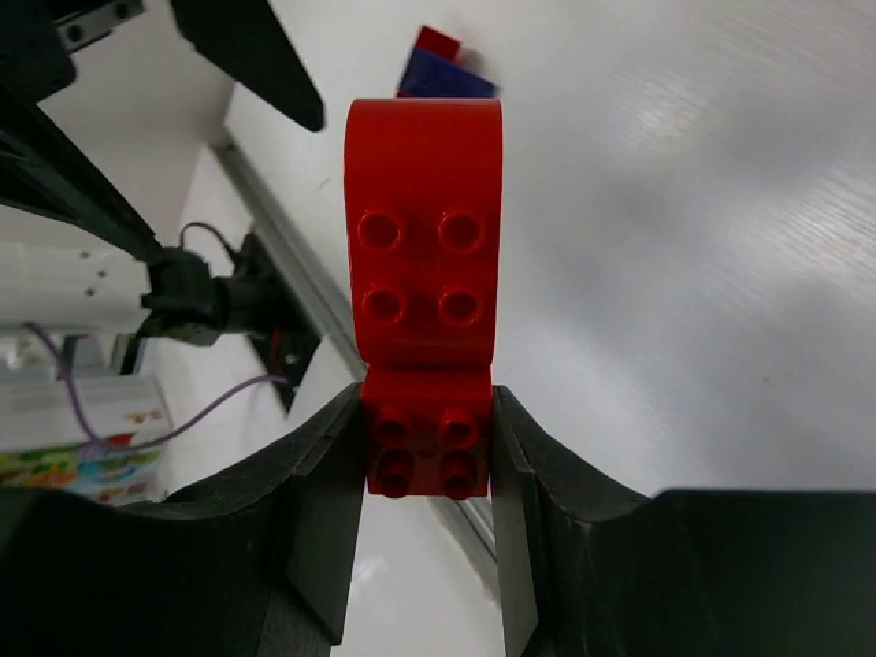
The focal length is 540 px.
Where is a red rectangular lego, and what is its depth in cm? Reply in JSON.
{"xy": [427, 416], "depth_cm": 12.6}
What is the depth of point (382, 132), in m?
0.107
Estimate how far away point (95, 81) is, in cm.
61.7
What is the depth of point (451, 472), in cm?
12.9
